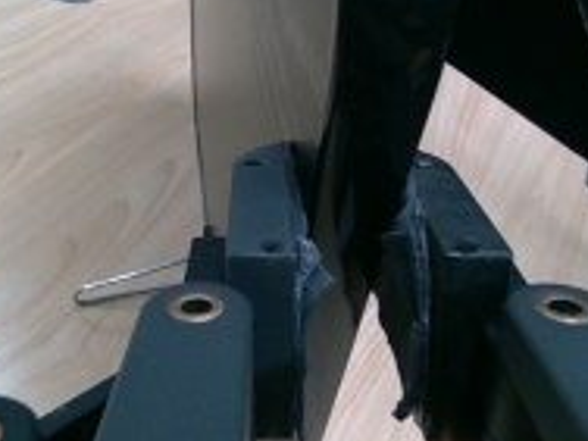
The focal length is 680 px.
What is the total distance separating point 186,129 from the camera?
447mm

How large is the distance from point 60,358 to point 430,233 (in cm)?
27.0

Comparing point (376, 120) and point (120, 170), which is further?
point (120, 170)

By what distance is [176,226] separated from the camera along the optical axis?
0.394m

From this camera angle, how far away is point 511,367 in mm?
74

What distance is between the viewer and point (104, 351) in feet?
1.075

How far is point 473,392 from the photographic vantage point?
85 millimetres

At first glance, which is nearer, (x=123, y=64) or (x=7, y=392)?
(x=7, y=392)

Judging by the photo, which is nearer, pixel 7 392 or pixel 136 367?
pixel 136 367

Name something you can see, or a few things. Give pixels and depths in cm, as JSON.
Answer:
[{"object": "small metal pin", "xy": [129, 283], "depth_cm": 35.7}]

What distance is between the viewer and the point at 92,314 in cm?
33.7

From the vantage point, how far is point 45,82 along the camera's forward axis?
42.1cm

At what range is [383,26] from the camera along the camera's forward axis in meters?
0.078

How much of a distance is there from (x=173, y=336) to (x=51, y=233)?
0.308 m

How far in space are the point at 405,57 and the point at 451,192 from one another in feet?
0.079

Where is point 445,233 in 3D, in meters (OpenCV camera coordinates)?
(0.018, 0.001, 0.084)

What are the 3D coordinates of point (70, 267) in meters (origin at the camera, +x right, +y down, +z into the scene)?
(-0.116, 0.024, 0.348)
